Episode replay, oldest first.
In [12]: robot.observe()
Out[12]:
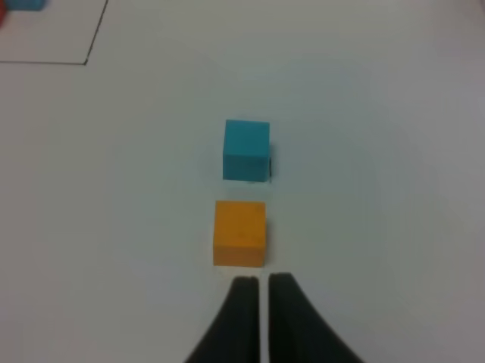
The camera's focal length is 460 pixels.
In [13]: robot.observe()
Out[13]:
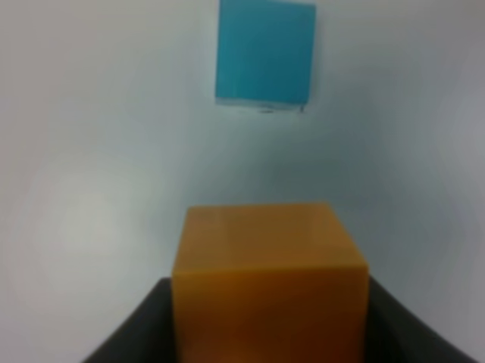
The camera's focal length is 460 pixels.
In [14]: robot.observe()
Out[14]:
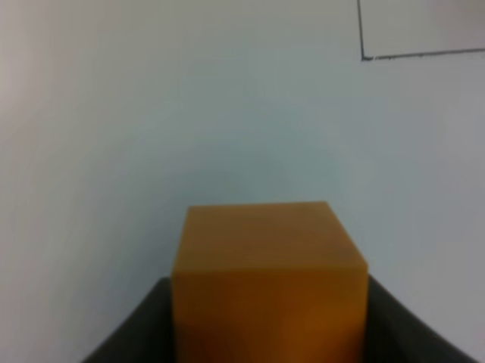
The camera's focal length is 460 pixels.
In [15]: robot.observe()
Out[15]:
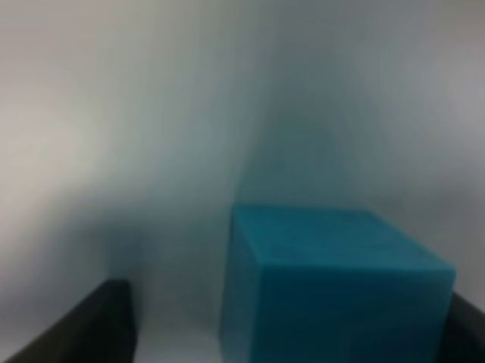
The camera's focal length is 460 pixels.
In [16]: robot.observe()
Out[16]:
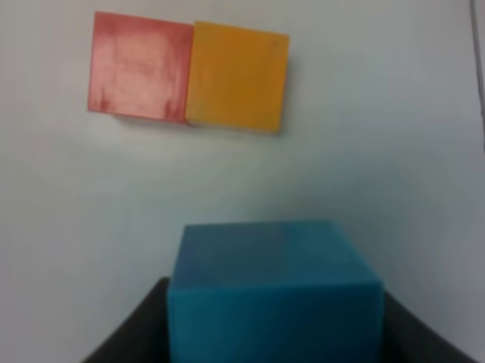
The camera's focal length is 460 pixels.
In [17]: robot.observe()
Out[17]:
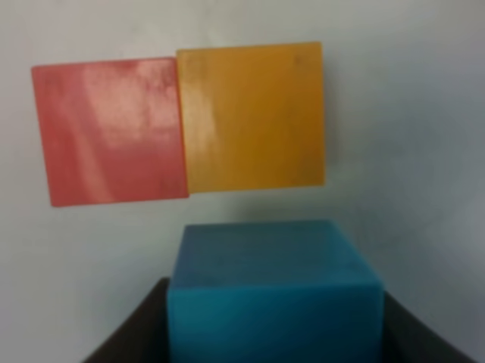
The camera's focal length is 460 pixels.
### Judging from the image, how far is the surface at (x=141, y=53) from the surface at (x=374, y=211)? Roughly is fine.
About 105 mm, straight-line.

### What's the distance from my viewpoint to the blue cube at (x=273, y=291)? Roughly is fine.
Maybe 103 mm.

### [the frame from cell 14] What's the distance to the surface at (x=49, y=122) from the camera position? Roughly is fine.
Maybe 278 mm.

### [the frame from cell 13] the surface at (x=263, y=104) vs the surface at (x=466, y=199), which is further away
The surface at (x=466, y=199) is the farther one.

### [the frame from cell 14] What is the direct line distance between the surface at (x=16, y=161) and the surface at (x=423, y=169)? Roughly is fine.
Close to 316 mm.

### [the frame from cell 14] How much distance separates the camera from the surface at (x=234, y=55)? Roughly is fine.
Roughly 321 mm from the viewpoint.

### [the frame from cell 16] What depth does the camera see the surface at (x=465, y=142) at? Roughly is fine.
242 mm or so.

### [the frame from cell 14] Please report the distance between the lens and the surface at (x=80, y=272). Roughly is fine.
It's about 294 mm away.

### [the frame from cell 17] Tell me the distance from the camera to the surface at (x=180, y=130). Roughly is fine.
136 mm from the camera.

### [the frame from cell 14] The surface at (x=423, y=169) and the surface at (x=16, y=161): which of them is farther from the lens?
The surface at (x=423, y=169) sits farther back.

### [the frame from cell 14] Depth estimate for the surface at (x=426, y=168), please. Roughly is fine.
Close to 403 mm.

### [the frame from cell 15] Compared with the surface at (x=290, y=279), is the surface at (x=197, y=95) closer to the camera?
nope

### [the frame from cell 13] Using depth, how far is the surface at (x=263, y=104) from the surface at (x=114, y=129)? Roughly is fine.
Close to 75 mm.

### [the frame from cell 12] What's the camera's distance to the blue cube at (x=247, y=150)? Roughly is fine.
Approximately 404 mm.

